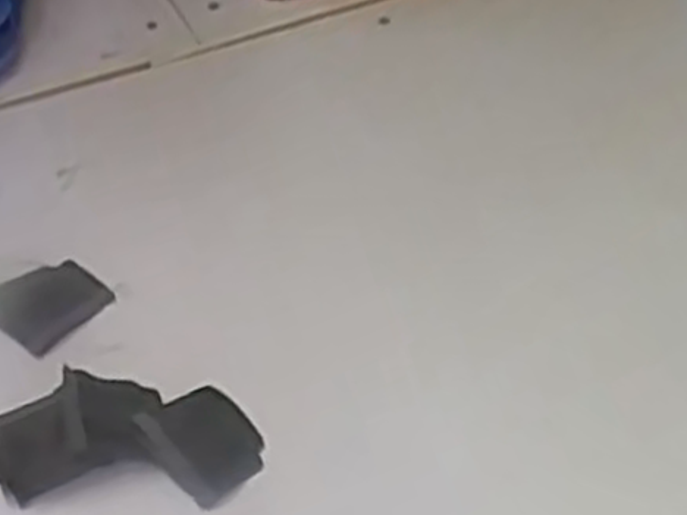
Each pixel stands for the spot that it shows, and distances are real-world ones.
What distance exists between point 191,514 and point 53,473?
6.6 centimetres

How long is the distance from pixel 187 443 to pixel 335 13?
1.229 feet

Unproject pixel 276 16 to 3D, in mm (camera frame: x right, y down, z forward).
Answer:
(-46, -162, 807)

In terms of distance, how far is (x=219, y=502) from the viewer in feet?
1.666

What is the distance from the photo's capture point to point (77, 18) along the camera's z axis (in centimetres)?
80.0

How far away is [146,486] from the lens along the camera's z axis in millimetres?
511

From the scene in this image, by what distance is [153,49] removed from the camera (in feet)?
2.532

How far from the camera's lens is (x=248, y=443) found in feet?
1.741

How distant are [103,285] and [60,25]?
260mm

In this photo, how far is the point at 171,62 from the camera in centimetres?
76.7

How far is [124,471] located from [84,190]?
8.15 inches

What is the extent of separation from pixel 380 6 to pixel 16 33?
240 millimetres

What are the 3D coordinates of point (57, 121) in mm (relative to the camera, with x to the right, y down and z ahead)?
(-175, -84, 714)

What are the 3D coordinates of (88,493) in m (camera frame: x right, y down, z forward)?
(-0.114, 0.105, 0.508)

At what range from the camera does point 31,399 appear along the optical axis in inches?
21.03

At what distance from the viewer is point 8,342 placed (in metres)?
0.573

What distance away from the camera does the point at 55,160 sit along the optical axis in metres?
0.682
